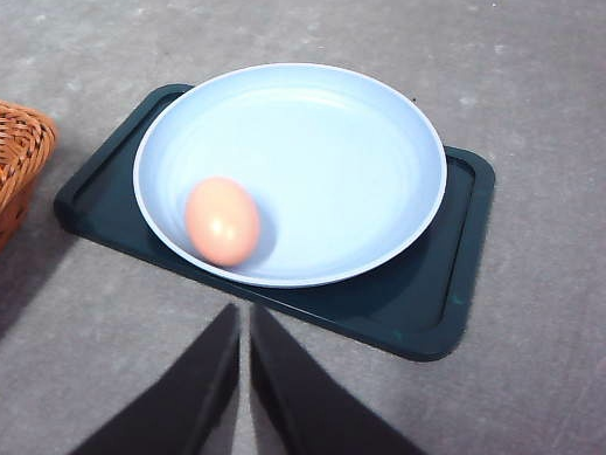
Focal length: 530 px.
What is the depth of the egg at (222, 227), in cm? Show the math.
True size ≈ 5.2 cm
Edges: (222, 177), (222, 266)
Apparent size = 266 - 177 = 89 px
Depth = focal length * true size / apparent size = 530 * 5.2 / 89 = 31.0 cm
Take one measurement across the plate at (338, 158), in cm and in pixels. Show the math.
True size ≈ 19.2 cm
Edges: (133, 175), (446, 175)
Apparent size = 446 - 133 = 313 px
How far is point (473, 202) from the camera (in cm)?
33.5
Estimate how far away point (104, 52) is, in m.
0.492
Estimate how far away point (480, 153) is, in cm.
37.5
